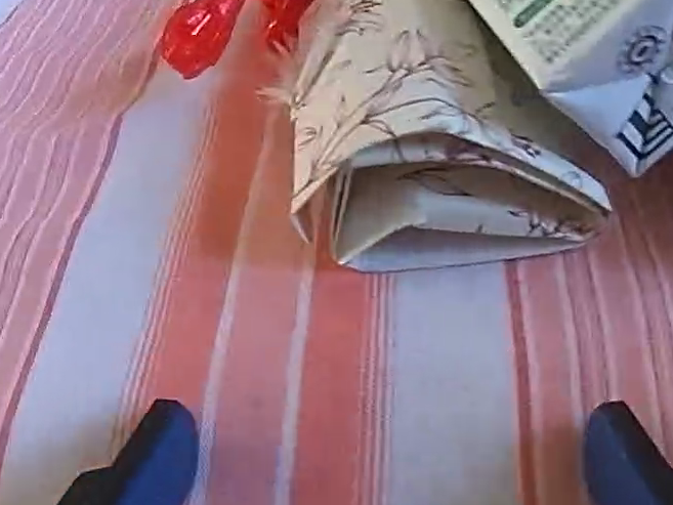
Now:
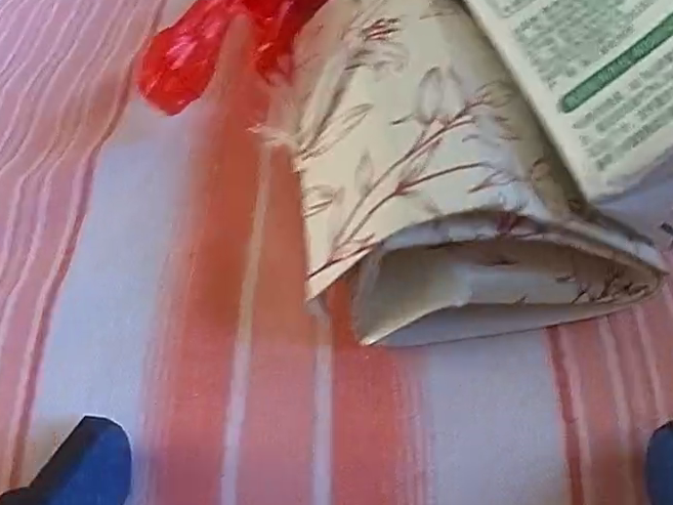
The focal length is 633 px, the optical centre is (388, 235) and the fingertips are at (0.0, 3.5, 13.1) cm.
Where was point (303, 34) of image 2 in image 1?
[306, 14]
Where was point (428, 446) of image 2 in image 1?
[390, 376]
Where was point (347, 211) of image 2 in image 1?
[324, 141]
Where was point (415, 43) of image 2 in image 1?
[392, 12]
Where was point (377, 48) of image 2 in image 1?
[362, 18]
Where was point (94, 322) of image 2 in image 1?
[112, 249]
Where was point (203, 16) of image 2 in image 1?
out of view
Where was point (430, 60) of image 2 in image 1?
[403, 24]
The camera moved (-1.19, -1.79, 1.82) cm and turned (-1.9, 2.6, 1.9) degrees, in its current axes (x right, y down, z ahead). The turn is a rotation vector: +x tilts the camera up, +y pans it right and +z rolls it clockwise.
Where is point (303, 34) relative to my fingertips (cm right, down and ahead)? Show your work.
Match in image 1: (306, 14)
Lens distortion: too large to triangulate
Depth by eye ≈ 14.9 cm
Right of the camera ≈ -2.1 cm
Down from the camera ≈ -4.9 cm
From the fingertips = (right, down, depth) - fingertips = (-2.1, -4.9, 14.9) - (0.0, 3.5, 13.1) = (-2.1, -8.4, 1.8) cm
Between the fingers? no
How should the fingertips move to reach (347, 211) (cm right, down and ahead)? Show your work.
Match in image 1: (324, 141)
Lens distortion: small
Without the rotation = (324, 141) rotated by (1.9, -2.6, -1.9) degrees = (291, 122)
Disparity in y = 122 - 211 = -89 px
Pixels from centre = 122 - 235 = -113 px
Depth = (focal length × move down - pixels from centre × move ahead) / disparity = (633 × (-1.79) - (-113) × 1.82) / (-89) = (-1133.07 - (-205.66)) / (-89) = -927.41 / (-89) = 10.4 cm
Right of the camera = (x - centre x) × depth / focal length = (347 - 388) × 10.4 / 633 = -0.7 cm
Down from the camera = (y - centre y) × depth / focal length = (211 - 235) × 10.4 / 633 = -0.4 cm
From the fingertips = (right, down, depth) - fingertips = (-0.7, -0.4, 10.4) - (0.0, 3.5, 13.1) = (-0.7, -3.9, -2.7) cm
Between the fingers? no
